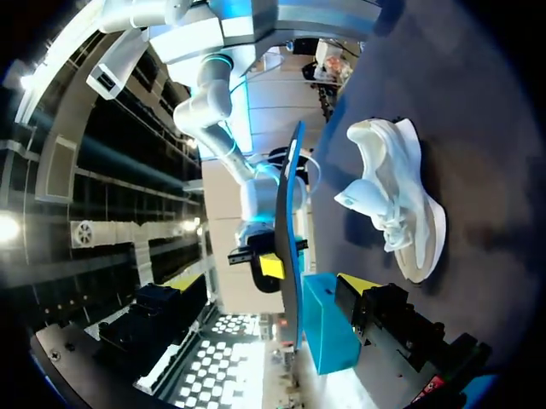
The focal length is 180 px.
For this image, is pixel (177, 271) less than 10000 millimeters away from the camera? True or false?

True.

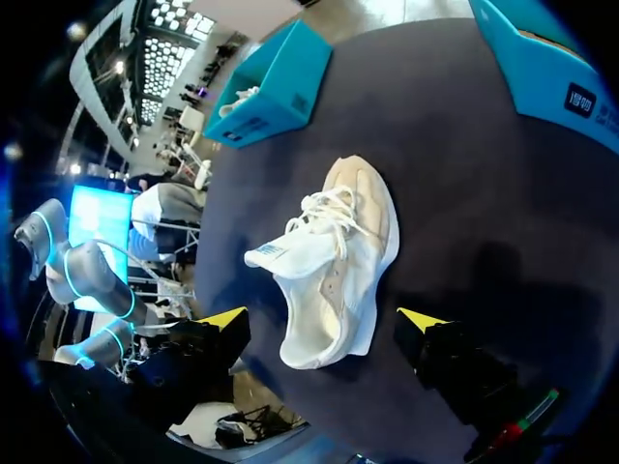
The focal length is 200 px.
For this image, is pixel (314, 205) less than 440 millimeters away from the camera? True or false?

True.

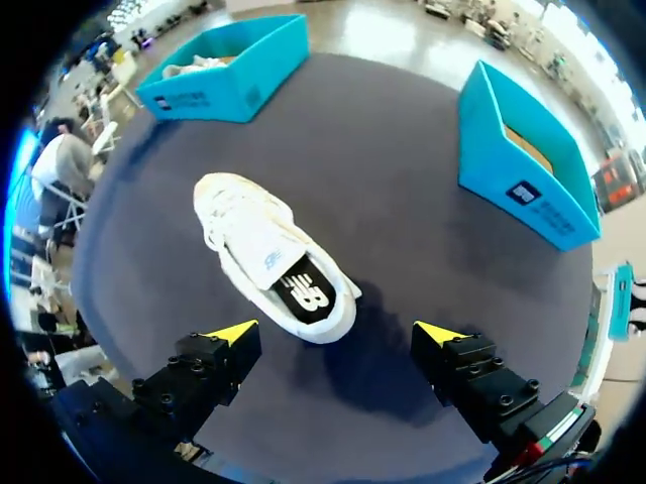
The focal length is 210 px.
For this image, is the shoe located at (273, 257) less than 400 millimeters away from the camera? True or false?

True.

